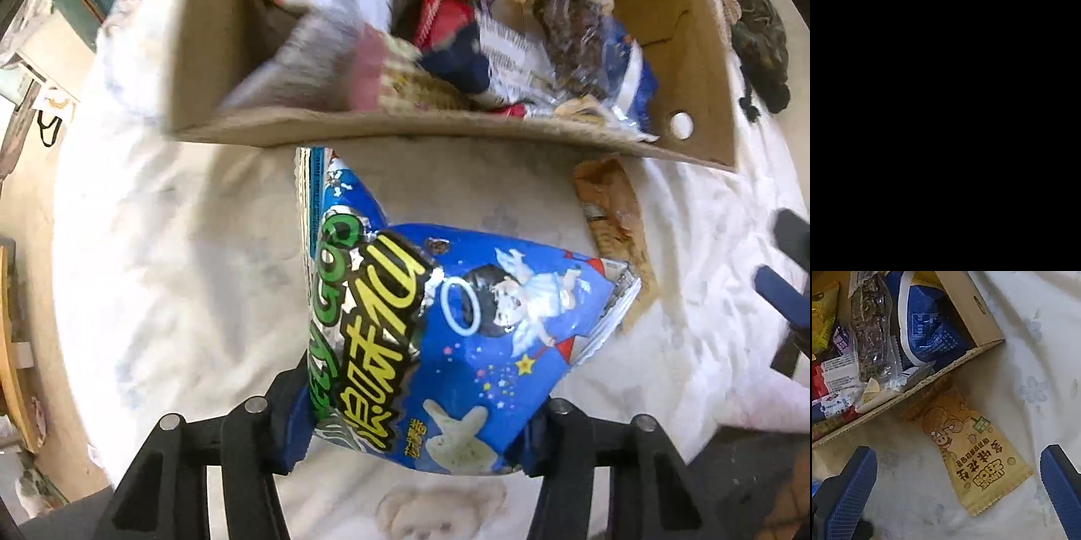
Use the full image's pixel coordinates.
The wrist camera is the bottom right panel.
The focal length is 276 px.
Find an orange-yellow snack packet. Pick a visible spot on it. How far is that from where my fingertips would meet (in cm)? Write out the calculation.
Where the fingertips would meet: pixel (960, 454), depth ≈ 12.9 cm
Orange-yellow snack packet: pixel (969, 452), depth ≈ 20.6 cm
Forward = object depth − fingertip depth = 20.6 − 12.9 = 7.7 cm
Right of the fingertips ≈ 0.8 cm
Down from the fingertips ≈ 2.0 cm
Straight-line distance = √(forward² + right² + down²) = √(7.7² + 0.8² + 2.0²) = 8.0 cm
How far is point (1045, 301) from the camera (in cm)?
20.7
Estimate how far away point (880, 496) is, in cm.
25.1
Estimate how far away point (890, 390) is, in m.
0.210
